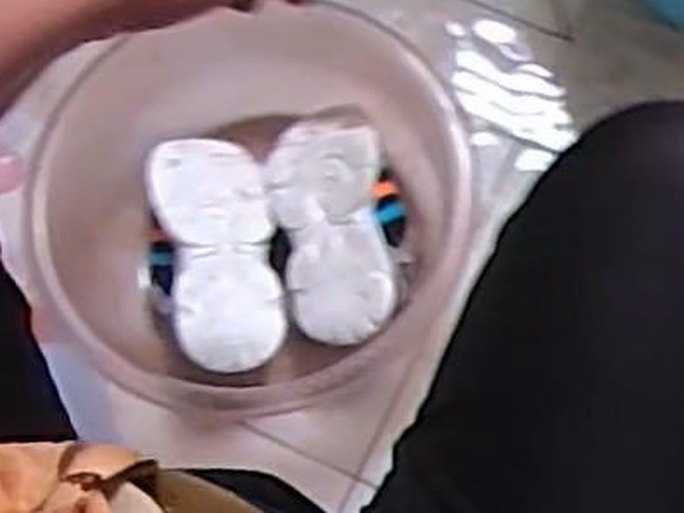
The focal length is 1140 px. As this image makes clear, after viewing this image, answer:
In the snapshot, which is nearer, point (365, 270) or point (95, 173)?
point (365, 270)

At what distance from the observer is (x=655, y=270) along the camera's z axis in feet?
1.377

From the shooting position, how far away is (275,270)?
0.856 m

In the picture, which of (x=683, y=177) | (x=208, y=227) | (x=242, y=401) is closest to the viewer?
(x=683, y=177)

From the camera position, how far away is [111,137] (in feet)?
3.080

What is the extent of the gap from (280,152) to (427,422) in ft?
1.526

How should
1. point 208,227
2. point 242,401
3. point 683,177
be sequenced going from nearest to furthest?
point 683,177 < point 242,401 < point 208,227

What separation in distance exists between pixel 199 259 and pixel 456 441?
42.4cm

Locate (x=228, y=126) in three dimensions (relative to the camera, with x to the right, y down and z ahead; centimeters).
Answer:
(-9.1, -10.5, 94.0)

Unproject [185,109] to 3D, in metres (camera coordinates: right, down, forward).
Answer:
(-0.126, -0.120, 0.948)

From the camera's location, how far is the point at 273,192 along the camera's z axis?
881 millimetres

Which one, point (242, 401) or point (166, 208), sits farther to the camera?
point (166, 208)

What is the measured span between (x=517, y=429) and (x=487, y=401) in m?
0.016

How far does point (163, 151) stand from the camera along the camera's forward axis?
2.994 ft

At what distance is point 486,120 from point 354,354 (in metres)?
0.338

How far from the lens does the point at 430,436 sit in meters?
0.471

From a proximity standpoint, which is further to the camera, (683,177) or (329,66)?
(329,66)

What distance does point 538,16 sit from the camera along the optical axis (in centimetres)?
97.3

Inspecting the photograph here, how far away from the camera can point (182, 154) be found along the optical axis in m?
0.909

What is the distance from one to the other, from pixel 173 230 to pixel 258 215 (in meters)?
0.063

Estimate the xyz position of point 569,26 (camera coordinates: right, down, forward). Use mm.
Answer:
(193, -196, 961)

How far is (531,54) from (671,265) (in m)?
0.601

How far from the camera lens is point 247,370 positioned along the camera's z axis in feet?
2.698
